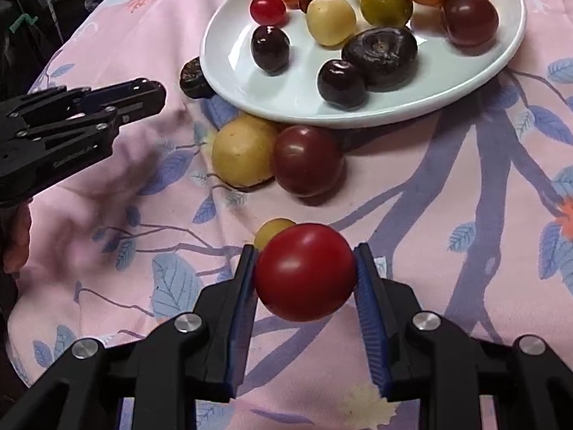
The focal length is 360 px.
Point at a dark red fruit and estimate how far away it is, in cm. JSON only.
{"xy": [308, 160], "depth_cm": 18.0}
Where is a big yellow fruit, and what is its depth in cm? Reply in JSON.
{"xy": [243, 151], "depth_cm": 20.1}
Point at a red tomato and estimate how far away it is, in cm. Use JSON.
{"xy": [305, 272], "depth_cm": 10.1}
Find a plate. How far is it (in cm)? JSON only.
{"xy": [510, 41], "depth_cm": 18.5}
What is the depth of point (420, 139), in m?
0.203
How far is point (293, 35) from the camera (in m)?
0.286
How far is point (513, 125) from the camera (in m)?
0.187
